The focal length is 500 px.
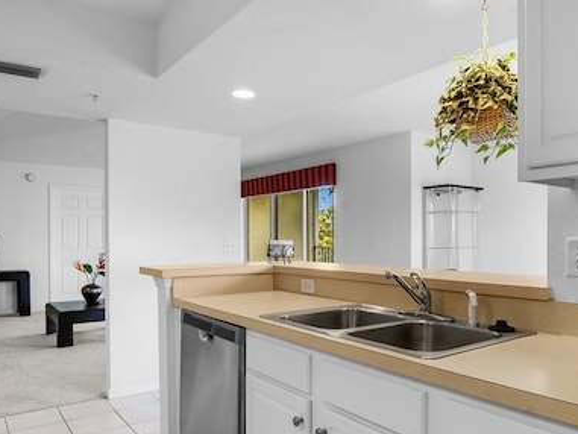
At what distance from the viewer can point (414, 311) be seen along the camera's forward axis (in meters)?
2.00

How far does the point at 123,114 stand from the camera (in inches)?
148

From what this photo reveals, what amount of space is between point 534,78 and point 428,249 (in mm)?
4479

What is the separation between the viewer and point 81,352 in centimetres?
510

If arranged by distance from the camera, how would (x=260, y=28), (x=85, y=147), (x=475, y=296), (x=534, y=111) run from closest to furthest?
(x=534, y=111)
(x=475, y=296)
(x=260, y=28)
(x=85, y=147)

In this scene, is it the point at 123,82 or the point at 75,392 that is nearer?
the point at 123,82

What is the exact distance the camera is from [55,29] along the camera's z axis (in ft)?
8.61

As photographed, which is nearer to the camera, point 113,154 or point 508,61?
point 508,61

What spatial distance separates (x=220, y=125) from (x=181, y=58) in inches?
60.0

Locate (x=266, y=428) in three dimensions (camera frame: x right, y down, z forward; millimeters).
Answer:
(-81, 775, 1852)

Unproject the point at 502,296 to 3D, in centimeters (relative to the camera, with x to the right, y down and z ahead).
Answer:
(73, 27, 169)

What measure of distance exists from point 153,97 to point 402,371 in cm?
263

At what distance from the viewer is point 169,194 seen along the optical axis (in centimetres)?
418

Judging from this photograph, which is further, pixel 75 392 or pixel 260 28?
pixel 75 392

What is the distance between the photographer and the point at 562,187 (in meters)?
1.52

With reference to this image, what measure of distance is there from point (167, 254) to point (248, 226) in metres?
4.99

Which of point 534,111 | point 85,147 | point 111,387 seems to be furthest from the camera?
point 85,147

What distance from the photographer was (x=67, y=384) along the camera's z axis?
4081 mm

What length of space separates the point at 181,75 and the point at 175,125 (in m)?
1.28

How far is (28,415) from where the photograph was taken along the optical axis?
344 centimetres

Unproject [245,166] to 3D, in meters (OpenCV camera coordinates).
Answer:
(-0.74, -0.86, 8.57)

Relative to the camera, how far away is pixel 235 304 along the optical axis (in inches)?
91.3

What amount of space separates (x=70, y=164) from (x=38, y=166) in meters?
0.47
